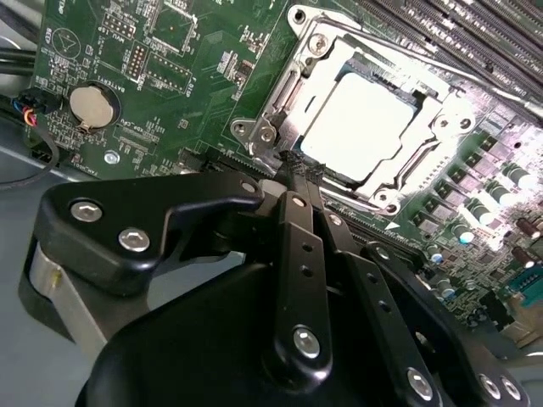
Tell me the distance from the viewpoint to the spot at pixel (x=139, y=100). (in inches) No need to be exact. About 6 in.
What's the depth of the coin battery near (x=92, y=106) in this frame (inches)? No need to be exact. That's 6 in.
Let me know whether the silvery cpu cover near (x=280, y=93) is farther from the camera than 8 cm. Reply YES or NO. YES
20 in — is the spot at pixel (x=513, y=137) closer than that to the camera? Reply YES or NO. YES
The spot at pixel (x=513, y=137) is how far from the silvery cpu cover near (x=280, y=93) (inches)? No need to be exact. The distance is about 5 in.
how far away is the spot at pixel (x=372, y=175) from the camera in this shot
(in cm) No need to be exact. Depth: 17 cm.
